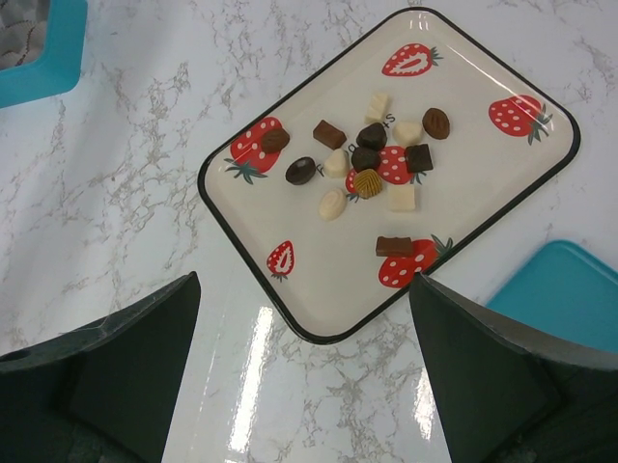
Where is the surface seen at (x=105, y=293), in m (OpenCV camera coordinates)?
(-0.242, 0.073, 0.449)

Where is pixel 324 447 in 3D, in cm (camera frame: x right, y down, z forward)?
(1.6, 20.2, 35.2)

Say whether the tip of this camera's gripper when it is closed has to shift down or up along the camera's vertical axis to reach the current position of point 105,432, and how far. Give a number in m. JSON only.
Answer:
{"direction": "down", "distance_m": 0.023}

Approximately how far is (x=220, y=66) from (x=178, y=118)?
0.303 feet

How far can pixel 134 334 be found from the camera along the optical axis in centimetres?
9.5

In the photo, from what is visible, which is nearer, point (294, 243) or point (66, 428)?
point (66, 428)

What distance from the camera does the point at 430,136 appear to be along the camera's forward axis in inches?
16.25

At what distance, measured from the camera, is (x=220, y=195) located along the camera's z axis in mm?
447

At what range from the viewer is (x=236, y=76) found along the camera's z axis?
0.499 metres

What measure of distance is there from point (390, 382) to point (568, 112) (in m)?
0.322

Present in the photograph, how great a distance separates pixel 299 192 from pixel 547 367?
1.223 ft

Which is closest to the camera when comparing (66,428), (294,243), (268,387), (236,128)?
(66,428)

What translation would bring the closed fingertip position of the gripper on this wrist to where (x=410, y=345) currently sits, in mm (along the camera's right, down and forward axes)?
(101, 88, 212)

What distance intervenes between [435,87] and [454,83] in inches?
0.84

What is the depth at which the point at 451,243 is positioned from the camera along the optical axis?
0.371m

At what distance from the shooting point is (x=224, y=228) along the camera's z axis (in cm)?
41.8

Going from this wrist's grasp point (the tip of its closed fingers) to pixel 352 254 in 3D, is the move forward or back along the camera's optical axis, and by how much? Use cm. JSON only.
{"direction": "forward", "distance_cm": 24.6}

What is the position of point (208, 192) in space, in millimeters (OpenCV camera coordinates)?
(-117, -47, 443)

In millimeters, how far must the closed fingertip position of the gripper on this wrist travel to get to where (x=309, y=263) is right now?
254

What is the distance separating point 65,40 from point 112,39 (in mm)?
64

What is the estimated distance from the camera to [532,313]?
34.3 cm

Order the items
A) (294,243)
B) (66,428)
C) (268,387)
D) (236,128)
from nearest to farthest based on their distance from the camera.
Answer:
(66,428) < (268,387) < (294,243) < (236,128)

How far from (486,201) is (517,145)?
7.1 cm

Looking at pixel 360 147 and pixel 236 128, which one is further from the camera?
pixel 236 128

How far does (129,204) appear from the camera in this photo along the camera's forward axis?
0.477 meters

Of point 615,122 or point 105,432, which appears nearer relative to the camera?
point 105,432

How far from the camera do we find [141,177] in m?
0.485
